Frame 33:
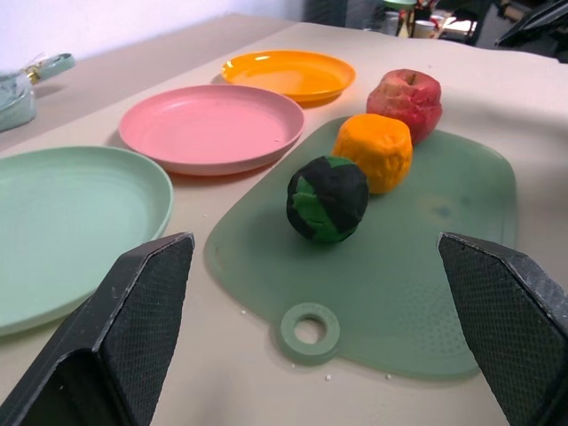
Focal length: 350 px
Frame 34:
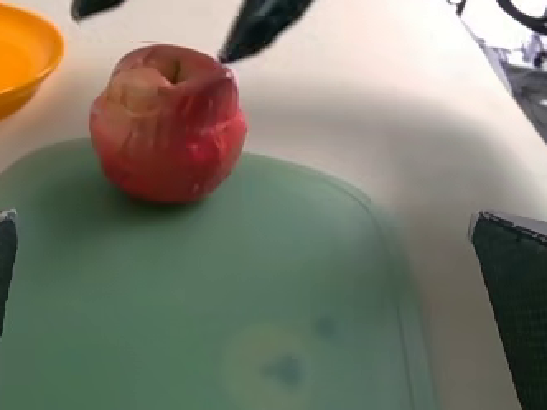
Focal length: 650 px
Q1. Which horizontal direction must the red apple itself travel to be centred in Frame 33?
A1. left

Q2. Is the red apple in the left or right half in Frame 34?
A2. left

